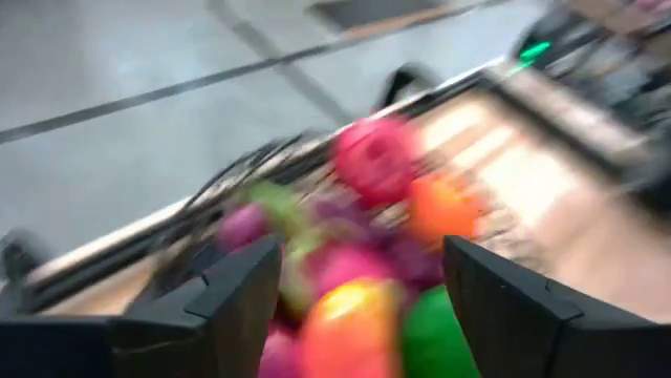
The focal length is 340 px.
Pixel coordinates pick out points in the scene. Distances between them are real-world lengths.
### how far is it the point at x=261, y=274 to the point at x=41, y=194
It's about 1.63 m.

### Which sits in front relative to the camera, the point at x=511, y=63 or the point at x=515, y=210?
That's the point at x=515, y=210.

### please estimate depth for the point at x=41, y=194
It's roughly 1.28 m from the lens.

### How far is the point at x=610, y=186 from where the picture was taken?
Depth: 0.57 m.

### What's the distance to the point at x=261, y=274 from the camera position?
0.08 m or so.

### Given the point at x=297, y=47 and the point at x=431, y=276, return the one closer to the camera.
I'd say the point at x=431, y=276.

